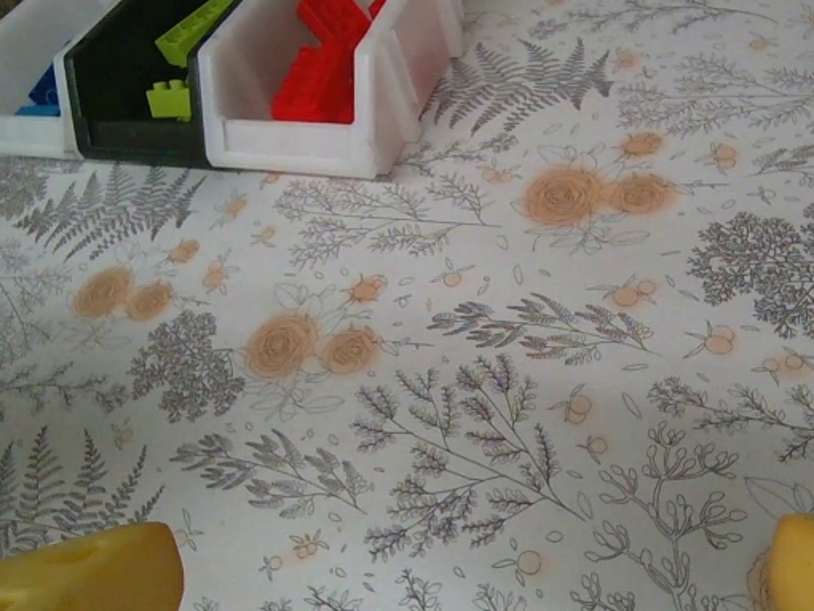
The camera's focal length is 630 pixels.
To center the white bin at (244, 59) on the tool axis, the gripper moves 14.0 centimetres to the left and 5.2 centimetres up.
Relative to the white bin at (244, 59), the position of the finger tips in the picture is lower.
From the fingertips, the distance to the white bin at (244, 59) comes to 38.8 centimetres.
